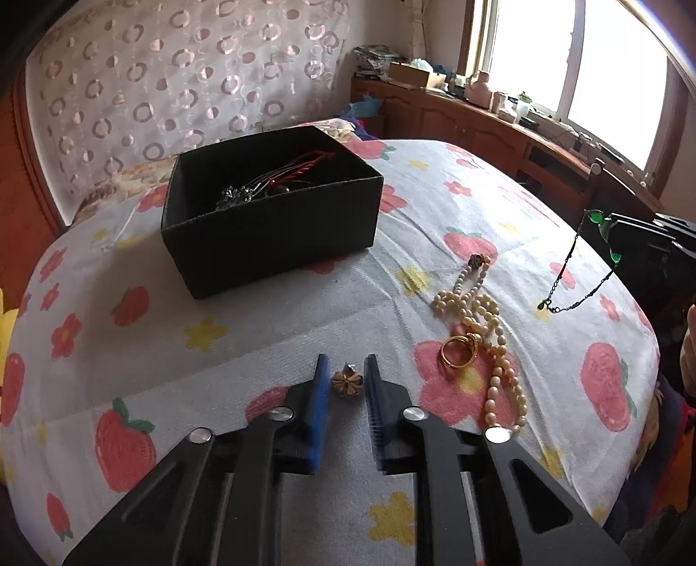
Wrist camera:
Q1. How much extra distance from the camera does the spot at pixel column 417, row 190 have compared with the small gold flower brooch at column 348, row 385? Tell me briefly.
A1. About 13.2 cm further away.

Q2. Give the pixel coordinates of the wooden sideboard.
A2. column 500, row 126

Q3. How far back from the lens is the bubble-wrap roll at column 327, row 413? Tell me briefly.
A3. I can't see the bubble-wrap roll here.

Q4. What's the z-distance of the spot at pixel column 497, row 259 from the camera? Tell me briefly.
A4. Approximately 19.4 cm.

